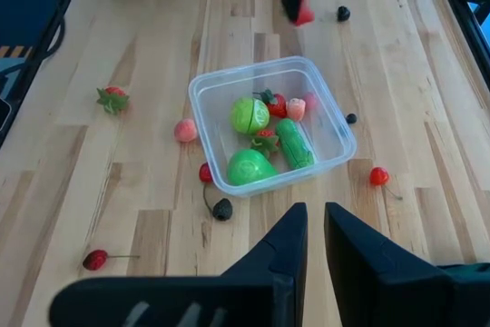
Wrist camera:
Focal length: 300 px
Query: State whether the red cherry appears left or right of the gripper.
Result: Right
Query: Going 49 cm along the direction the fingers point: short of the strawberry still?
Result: No
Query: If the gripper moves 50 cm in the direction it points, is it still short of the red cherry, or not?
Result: No
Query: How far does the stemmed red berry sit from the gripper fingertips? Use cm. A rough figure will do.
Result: 31 cm
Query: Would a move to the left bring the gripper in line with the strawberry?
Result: Yes
